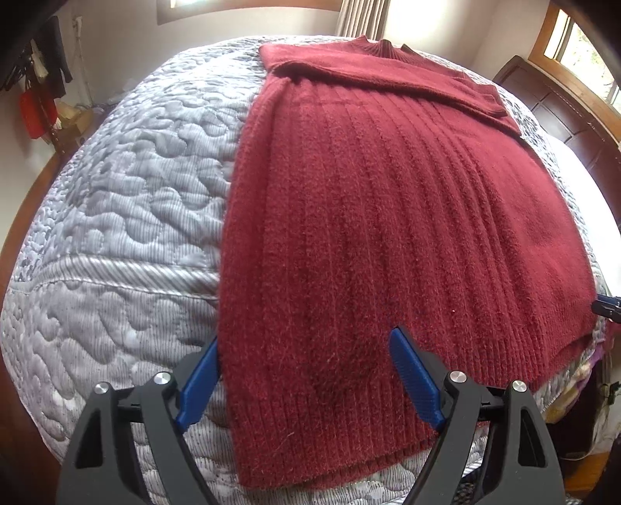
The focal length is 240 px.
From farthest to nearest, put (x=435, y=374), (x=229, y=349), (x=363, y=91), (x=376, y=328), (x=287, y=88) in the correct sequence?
(x=363, y=91) > (x=287, y=88) > (x=376, y=328) > (x=229, y=349) > (x=435, y=374)

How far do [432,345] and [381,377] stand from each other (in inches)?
1.48

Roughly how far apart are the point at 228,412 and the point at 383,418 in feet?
0.270

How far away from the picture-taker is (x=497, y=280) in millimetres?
145

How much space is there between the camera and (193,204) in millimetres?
130

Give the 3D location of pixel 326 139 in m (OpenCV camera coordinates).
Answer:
(0.013, -0.095, 0.164)

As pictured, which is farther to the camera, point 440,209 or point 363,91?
point 363,91

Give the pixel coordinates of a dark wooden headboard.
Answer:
(563, 113)

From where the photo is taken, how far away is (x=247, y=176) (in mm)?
130

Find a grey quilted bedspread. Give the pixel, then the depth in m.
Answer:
(128, 202), 0.114 m

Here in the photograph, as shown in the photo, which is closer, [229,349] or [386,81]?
[229,349]

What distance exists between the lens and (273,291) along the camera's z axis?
0.114 m

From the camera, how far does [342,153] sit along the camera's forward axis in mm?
158

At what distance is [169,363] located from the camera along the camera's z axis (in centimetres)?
9.7

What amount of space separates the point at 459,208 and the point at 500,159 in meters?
0.171

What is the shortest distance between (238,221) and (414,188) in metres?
0.128

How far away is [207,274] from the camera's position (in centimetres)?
11.8

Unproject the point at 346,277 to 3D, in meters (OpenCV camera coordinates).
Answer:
(0.020, 0.007, 0.128)

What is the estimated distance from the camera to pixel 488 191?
0.588 ft
